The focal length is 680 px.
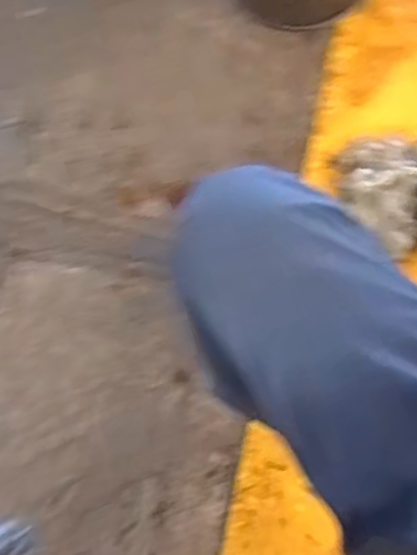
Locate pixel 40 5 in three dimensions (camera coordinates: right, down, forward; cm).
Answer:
(-25.8, -42.3, 109.0)

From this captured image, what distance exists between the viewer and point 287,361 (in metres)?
0.402

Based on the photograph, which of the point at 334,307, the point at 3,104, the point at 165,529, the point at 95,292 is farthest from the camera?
the point at 3,104

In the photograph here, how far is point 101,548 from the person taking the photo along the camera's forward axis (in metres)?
0.817

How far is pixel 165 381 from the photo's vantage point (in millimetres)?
865

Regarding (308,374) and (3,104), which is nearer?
(308,374)

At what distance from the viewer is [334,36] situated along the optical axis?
3.409 feet

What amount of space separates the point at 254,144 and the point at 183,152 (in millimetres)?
105

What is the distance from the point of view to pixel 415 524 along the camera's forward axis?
1.302 ft

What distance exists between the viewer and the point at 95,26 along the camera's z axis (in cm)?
107.6

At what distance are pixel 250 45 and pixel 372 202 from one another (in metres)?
0.345

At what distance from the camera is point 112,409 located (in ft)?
2.821

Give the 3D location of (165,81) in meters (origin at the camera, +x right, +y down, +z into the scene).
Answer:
(-0.065, -0.303, 1.067)

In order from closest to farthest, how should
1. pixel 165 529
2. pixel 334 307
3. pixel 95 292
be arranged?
pixel 334 307, pixel 165 529, pixel 95 292

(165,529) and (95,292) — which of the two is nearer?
(165,529)

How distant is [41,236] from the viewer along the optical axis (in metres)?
0.949

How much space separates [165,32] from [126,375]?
1.798 feet

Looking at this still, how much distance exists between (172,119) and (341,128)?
0.250 metres

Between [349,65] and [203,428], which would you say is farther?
[349,65]

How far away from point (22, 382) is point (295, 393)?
0.549 meters

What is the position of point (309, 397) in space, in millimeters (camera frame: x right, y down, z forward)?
(61, 72, 406)

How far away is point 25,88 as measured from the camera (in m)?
1.035
